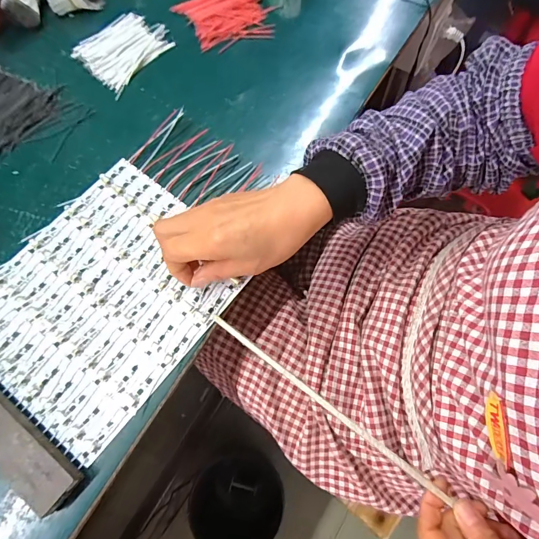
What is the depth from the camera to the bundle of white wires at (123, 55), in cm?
42.2
